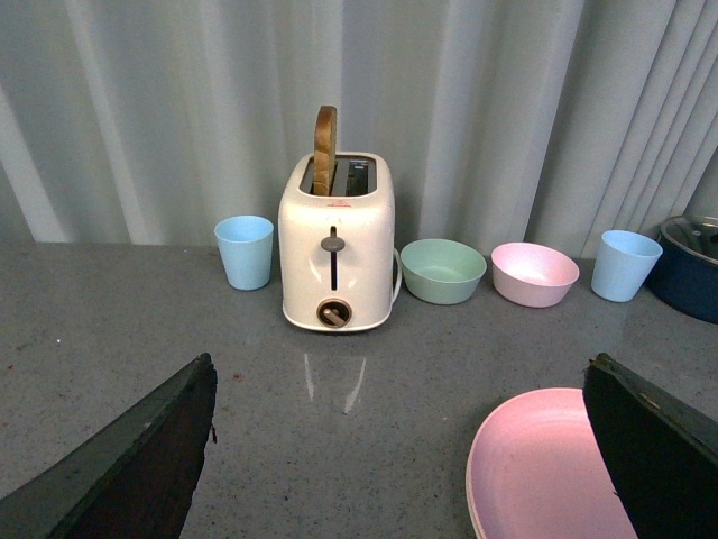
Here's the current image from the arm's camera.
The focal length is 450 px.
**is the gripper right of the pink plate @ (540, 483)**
No.

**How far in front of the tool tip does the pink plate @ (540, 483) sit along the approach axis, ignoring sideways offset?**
About 16.2 cm.

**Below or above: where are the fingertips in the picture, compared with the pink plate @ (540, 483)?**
Above.

